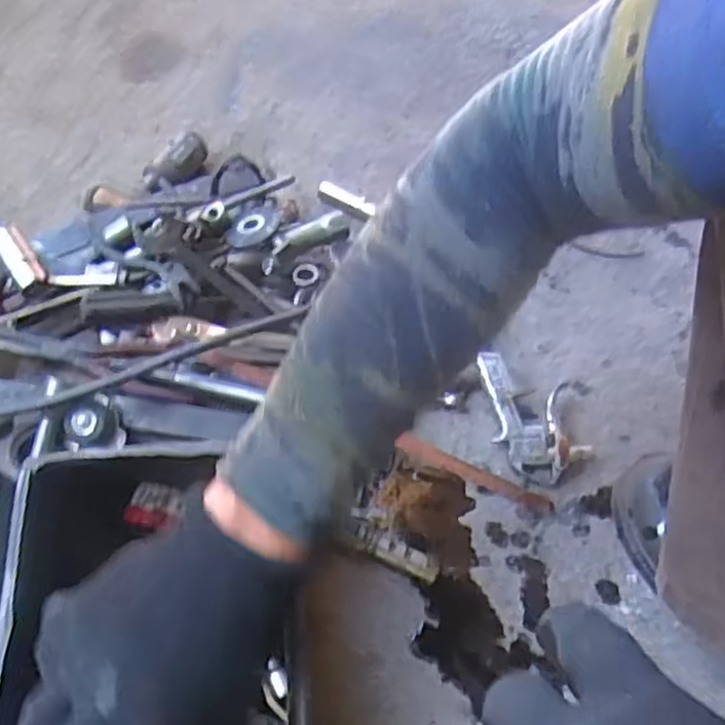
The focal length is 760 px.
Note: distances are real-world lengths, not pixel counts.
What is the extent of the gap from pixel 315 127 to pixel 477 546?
48.7 centimetres

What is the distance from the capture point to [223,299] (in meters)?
0.650

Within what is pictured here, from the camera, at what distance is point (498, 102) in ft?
1.062

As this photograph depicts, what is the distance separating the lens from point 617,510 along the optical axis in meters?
0.599

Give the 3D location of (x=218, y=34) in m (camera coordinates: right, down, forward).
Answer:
(-0.177, -0.402, 0.929)

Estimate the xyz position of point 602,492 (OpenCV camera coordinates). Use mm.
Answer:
(196, 106, 619)

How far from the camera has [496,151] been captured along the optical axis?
320 mm

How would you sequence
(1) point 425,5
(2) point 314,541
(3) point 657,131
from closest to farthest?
(3) point 657,131, (2) point 314,541, (1) point 425,5

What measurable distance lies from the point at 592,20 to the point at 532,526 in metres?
0.406

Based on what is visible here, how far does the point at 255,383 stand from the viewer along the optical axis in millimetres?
602

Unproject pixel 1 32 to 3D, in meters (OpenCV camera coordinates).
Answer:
(-0.418, -0.382, 0.877)

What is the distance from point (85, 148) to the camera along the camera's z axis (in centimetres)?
79.1

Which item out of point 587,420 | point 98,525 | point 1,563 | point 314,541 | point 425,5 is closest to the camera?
point 314,541

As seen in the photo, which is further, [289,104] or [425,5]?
[425,5]

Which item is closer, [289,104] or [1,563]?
[1,563]

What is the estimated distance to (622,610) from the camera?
1.925 feet

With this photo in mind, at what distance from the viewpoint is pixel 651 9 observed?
276 mm

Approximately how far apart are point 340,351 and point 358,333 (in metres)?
0.012

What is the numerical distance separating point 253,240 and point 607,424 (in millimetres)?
350

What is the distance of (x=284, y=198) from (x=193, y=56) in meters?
0.249

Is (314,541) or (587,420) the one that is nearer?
(314,541)

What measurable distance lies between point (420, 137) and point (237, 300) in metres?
0.330

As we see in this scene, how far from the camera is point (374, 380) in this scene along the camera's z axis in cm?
34.2
